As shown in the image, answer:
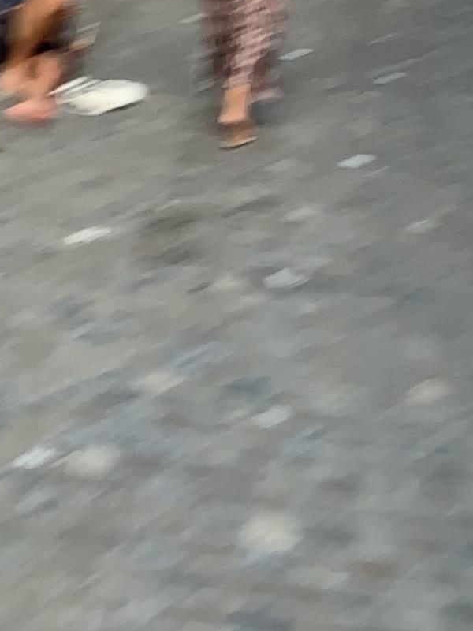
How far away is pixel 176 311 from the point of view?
3473mm

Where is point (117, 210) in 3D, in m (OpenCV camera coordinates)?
(-0.40, -0.35, 4.22)

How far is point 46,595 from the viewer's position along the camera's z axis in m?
2.17

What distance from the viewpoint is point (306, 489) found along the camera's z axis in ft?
8.66

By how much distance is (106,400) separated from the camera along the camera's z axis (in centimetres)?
291

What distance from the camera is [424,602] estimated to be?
2330 mm

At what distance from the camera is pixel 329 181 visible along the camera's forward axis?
4.94 meters

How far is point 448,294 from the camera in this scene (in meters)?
3.89

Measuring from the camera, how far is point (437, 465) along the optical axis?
2819mm

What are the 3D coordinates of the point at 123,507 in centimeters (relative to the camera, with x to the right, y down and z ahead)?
(-22, 37, 246)

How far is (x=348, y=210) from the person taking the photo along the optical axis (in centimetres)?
461
